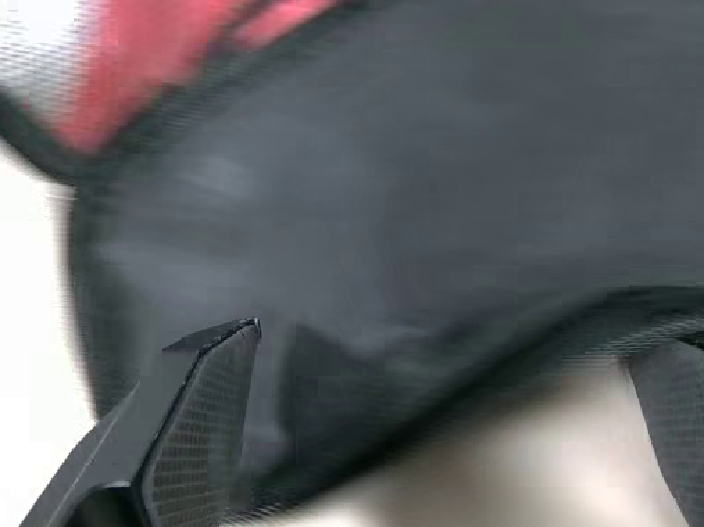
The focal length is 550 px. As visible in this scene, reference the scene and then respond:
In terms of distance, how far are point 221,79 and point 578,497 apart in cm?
13.2

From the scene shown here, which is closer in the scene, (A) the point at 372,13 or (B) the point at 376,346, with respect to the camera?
(B) the point at 376,346

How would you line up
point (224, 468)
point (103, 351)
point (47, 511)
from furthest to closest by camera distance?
point (103, 351), point (224, 468), point (47, 511)

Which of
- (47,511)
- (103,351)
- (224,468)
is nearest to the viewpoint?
(47,511)

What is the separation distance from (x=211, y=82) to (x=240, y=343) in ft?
0.287

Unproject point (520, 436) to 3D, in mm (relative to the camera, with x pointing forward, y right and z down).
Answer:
(106, 34, 35)

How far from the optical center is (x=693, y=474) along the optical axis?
76 millimetres

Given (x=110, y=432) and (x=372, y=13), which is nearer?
(x=110, y=432)

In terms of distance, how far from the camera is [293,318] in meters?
0.120

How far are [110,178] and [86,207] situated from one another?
10mm

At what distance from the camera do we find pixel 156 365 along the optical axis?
0.248 feet

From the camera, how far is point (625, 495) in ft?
0.312

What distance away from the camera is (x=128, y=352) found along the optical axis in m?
0.131

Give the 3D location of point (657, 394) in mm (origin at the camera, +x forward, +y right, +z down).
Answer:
(85, 50, 21)

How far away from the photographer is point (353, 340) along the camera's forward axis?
11.0 cm

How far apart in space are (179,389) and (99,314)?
0.078 m

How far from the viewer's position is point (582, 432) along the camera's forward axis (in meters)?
0.102

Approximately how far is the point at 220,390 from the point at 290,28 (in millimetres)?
106

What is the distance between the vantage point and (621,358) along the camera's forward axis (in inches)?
3.66

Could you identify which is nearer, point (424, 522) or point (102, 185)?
point (424, 522)

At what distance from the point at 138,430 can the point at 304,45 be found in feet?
0.378

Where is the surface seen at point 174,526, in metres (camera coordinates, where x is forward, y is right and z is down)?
(0.066, -0.022, 0.032)

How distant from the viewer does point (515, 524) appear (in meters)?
0.098
